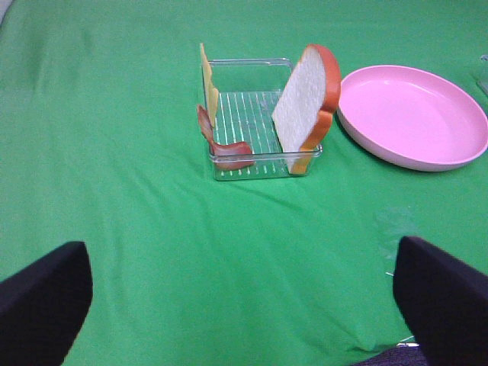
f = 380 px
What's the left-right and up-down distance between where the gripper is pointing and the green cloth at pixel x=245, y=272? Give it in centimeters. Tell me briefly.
Just 0.6 cm right and 16.7 cm down.
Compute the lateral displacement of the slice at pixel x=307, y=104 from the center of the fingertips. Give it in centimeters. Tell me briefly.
Around 7.9 cm right.
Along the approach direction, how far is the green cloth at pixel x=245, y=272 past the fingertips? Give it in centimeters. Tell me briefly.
22.1 cm along the approach axis.
